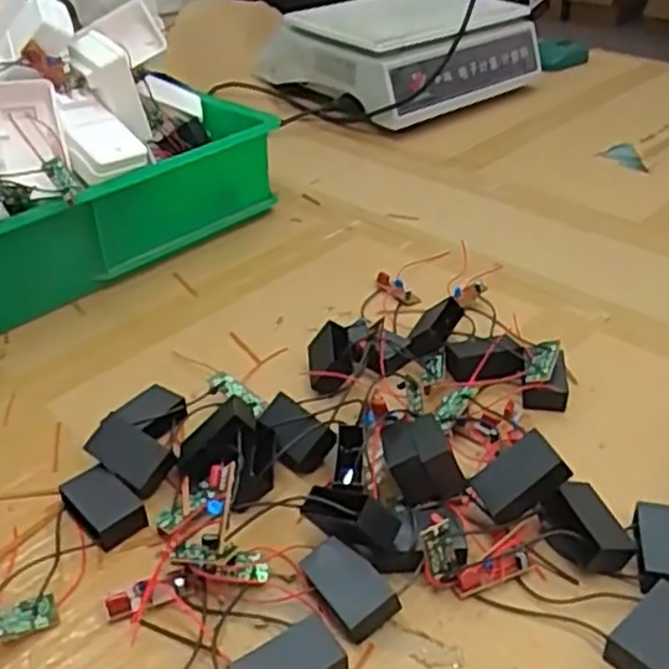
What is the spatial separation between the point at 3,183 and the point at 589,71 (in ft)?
2.940

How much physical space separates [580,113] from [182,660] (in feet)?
2.858

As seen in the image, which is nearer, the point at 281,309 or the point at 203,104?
the point at 281,309

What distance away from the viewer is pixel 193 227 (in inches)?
28.34

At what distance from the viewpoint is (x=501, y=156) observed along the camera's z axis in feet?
2.990

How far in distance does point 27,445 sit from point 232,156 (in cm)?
33.6

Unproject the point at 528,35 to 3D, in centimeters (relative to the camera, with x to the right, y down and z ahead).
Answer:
(26.5, -40.8, 106.0)

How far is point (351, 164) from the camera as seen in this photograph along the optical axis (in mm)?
895

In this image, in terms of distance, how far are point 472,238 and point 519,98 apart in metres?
0.427

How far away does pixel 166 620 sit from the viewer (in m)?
0.407

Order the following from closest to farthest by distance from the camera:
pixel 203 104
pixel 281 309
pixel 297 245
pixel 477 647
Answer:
pixel 477 647 → pixel 281 309 → pixel 297 245 → pixel 203 104

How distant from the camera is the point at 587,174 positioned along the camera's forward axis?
2.804 feet

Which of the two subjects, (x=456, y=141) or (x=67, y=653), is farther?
(x=456, y=141)

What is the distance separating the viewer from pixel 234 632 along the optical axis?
1.314 feet

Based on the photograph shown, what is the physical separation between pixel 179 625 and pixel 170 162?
1.342 feet

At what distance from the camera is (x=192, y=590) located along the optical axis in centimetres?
41.4

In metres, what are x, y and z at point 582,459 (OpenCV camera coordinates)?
(0.154, 0.077, 0.485)

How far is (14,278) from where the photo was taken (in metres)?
0.605

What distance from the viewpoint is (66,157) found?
0.607 m

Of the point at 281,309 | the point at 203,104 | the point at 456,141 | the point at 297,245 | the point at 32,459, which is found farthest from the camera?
the point at 456,141

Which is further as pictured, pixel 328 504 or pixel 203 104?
pixel 203 104

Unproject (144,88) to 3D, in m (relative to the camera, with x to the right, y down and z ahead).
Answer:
(-0.176, -0.228, 0.730)

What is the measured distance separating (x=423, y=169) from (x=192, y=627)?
601mm
